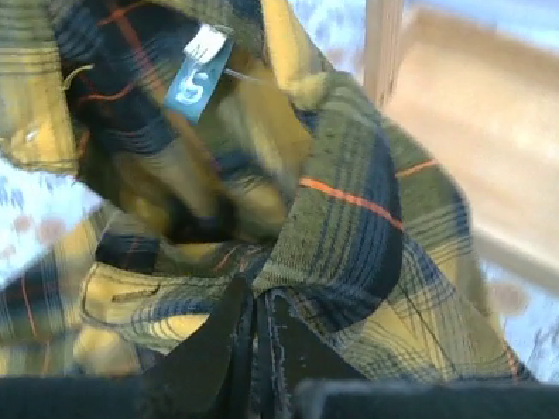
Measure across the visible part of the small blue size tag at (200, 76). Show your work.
Physical span ≈ 1.4 cm
Endpoints: (181, 67), (216, 85)
Span in pixels = √((216 − 181)² + (85 − 67)²) = 39 px
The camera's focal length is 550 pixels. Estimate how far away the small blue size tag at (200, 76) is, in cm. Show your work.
Distance = focal length × physical span ÷ span in pixels = 550 × 1.4 ÷ 39 = 19.7 cm
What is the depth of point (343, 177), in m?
0.141
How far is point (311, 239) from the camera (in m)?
0.134
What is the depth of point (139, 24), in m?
0.194
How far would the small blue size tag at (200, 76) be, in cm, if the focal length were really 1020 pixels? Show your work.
Distance = focal length × physical span ÷ span in pixels = 1020 × 1.4 ÷ 39 = 36.6 cm
